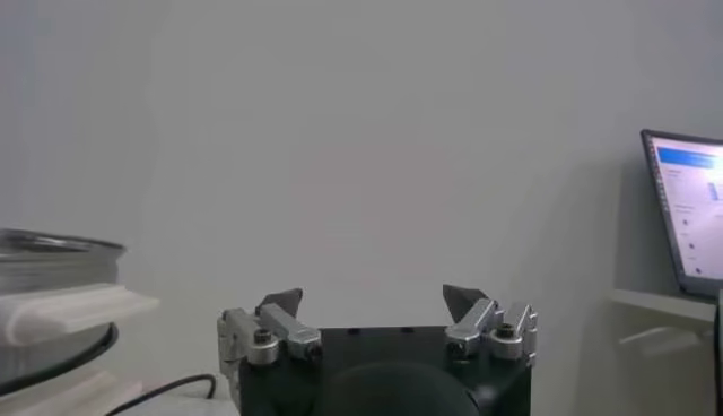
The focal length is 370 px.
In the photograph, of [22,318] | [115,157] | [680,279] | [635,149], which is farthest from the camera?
[635,149]

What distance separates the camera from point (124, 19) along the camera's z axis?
0.568 m

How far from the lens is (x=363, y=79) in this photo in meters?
0.592

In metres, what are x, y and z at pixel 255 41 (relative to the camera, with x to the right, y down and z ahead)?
(-0.170, -0.272, 0.582)

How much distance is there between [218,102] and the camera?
0.572m

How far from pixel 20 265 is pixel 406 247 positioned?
1.485 ft

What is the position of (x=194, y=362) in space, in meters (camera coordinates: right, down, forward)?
(-0.247, 0.215, 0.540)

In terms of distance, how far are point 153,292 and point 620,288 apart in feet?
2.389

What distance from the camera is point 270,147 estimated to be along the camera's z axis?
574mm

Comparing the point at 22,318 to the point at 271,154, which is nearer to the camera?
the point at 22,318

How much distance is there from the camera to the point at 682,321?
1.465 feet

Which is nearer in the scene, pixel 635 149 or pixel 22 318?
pixel 22 318

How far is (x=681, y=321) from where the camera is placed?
448mm

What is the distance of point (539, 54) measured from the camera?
0.621m

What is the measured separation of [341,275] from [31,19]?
60.5 cm

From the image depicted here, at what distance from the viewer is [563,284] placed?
59.2 centimetres

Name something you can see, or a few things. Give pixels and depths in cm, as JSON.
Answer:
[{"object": "steamer", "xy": [51, 254], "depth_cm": 22.0}]

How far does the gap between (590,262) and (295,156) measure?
50.2 cm
